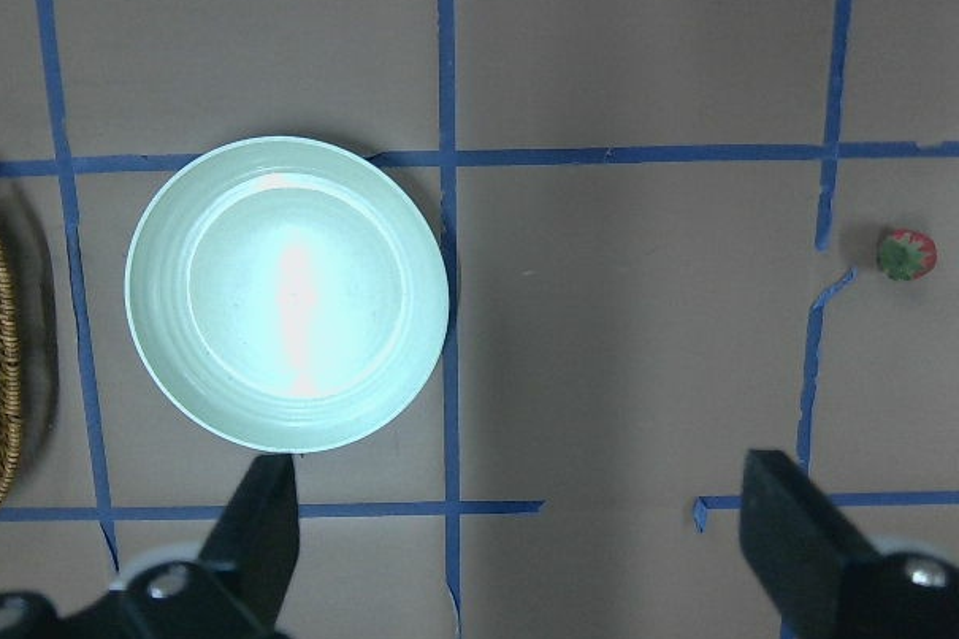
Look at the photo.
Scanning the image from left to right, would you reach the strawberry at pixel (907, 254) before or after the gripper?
after
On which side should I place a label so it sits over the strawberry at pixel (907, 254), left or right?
right
